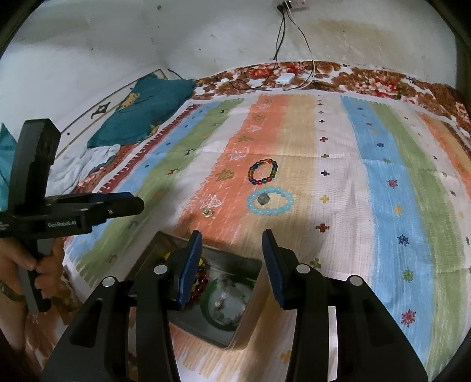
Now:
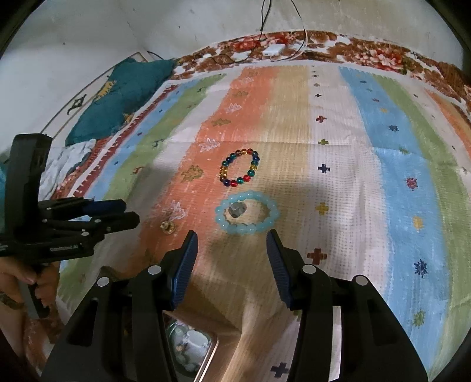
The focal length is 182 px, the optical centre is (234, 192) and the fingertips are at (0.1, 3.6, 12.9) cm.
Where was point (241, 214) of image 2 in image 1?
[266, 202]
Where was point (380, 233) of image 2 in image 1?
[367, 212]
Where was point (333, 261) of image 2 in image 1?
[334, 230]
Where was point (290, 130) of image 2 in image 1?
[300, 146]
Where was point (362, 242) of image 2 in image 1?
[354, 218]
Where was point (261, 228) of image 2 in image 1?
[281, 211]
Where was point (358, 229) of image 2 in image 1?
[351, 211]
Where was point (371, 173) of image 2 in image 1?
[360, 176]
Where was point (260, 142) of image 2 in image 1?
[277, 155]
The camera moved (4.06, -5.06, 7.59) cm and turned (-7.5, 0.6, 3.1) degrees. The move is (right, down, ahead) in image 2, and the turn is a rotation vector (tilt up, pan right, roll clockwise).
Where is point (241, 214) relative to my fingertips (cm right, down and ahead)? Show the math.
Match in image 1: (266, 202)
Lens distortion: small
Without the rotation = (266, 202) rotated by (7.5, -0.6, -3.1) degrees = (264, 176)
Disparity in y = 176 - 214 = -38 px
Pixels from centre = 176 - 192 = -16 px
Depth = (focal length × move down - pixels from centre × move ahead) / disparity = (182 × (-5.06) - (-16) × 7.59) / (-38) = (-920.92 - (-121.44)) / (-38) = -799.48 / (-38) = 21.0 cm
Right of the camera = (x - centre x) × depth / focal length = (241 - 234) × 21.0 / 182 = 0.8 cm
Down from the camera = (y - centre y) × depth / focal length = (214 - 192) × 21.0 / 182 = 2.5 cm
Offset = (right, down, depth) - fingertips = (0.8, 2.5, 21.0) - (0.1, 3.6, 12.9) = (0.7, -1.1, 8.1) cm
If I closed now, would that point be between the fingertips? no
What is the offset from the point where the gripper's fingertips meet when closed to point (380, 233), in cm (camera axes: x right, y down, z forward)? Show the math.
Match in image 1: (367, 212)
Lens distortion: too large to triangulate
Estimated depth ≈ 14.5 cm
Right of the camera ≈ 15.8 cm
Down from the camera ≈ 4.4 cm
Offset = (right, down, depth) - fingertips = (15.8, 4.4, 14.5) - (0.1, 3.6, 12.9) = (15.7, 0.8, 1.6) cm
If I closed now, would that point be between the fingertips? no
